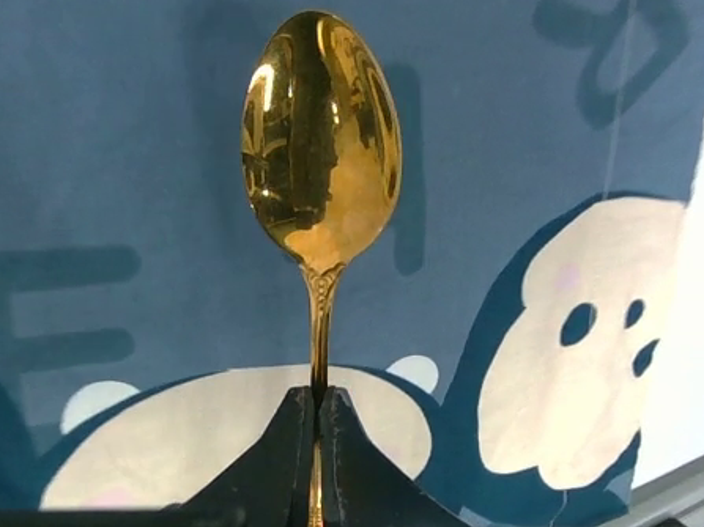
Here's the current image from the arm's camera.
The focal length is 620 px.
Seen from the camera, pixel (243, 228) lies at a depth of 0.161 metres.
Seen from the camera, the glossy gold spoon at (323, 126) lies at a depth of 0.125 metres.
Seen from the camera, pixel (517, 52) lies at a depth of 0.182 metres.
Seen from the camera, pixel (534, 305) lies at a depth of 0.229 metres.
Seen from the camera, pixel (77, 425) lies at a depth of 0.157 metres.
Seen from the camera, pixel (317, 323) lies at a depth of 0.144 metres.
